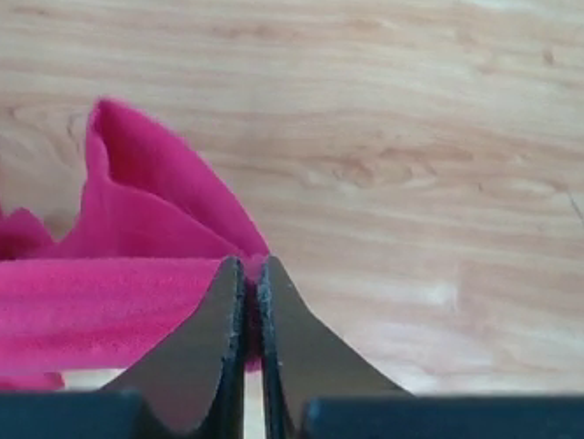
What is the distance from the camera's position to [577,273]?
1.303 ft

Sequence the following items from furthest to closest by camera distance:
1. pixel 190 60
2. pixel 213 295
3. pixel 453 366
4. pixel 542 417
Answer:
pixel 190 60 > pixel 453 366 > pixel 213 295 > pixel 542 417

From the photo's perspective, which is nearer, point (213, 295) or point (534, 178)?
point (213, 295)

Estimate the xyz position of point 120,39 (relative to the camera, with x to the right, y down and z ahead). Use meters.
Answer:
(-0.109, -0.114, 0.423)

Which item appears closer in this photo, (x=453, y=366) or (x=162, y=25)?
(x=453, y=366)

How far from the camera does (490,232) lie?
0.402 meters

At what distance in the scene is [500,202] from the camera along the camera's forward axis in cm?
40.3

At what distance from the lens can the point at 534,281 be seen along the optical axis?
39.7cm

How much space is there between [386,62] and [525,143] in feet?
0.312

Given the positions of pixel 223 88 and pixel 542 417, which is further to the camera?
pixel 223 88

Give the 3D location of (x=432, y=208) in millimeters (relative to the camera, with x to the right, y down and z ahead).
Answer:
(82, -7, 404)

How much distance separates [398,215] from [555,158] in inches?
3.84

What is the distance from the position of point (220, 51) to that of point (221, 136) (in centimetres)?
5.4

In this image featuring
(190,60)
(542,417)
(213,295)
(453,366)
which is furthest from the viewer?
(190,60)

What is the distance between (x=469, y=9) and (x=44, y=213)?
0.290 meters

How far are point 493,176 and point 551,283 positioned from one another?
2.73 inches

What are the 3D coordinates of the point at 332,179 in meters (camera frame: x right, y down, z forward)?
(0.024, -0.024, 0.408)

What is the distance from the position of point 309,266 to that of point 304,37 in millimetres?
141

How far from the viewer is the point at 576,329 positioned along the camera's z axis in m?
0.394

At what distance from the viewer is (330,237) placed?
1.328ft

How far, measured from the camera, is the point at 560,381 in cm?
39.1

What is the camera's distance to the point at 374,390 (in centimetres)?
8.3

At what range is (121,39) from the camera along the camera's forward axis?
0.423 m
